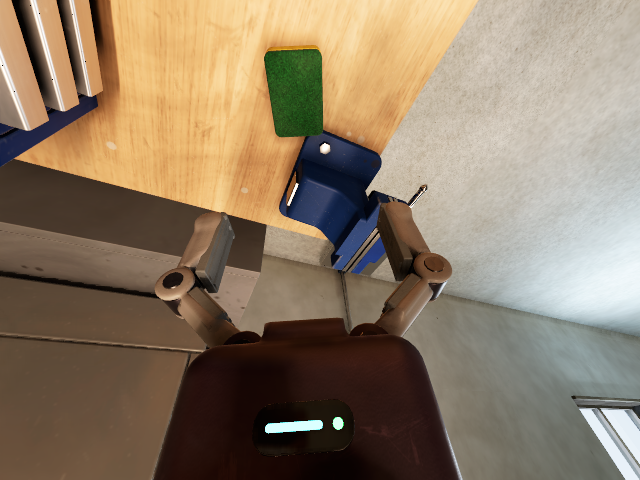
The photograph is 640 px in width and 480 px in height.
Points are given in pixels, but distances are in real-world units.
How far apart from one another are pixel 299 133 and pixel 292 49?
9.0 centimetres

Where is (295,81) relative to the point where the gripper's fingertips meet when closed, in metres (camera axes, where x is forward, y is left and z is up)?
(0.172, 0.022, 0.176)

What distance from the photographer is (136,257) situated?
50.9 centimetres

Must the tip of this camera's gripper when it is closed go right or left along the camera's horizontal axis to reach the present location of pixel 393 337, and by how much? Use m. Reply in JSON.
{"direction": "right", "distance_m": 0.025}

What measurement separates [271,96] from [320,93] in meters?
0.060

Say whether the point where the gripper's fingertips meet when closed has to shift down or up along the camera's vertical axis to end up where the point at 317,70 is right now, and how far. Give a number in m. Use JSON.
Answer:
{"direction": "up", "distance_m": 0.184}

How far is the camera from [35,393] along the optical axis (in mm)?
414

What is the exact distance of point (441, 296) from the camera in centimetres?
240.9

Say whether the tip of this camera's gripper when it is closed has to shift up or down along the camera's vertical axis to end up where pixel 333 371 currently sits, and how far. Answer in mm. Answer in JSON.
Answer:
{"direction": "down", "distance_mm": 39}

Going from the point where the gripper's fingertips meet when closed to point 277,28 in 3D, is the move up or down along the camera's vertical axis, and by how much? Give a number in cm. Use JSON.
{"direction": "up", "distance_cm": 22.9}

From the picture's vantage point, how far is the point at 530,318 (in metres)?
2.804

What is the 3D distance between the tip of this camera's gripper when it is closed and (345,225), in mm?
249

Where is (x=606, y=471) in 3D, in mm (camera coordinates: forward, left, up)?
(1811, -2087, -1687)

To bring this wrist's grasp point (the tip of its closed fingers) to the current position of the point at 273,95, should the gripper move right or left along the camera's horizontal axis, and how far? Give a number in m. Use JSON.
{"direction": "left", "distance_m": 0.049}

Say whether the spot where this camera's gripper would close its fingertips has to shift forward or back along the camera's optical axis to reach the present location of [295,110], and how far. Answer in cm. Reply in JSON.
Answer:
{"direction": "forward", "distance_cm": 19.5}

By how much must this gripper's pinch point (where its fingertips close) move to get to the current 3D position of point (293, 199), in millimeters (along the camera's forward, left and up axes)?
(252, 32, 50)

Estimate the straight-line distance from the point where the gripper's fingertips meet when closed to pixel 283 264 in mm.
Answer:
1793

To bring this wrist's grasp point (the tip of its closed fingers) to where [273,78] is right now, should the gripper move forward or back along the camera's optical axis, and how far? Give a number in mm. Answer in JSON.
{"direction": "forward", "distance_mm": 169}

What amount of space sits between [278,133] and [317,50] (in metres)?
0.104

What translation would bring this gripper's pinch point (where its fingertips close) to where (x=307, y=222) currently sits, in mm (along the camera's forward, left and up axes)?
(277, 13, 18)
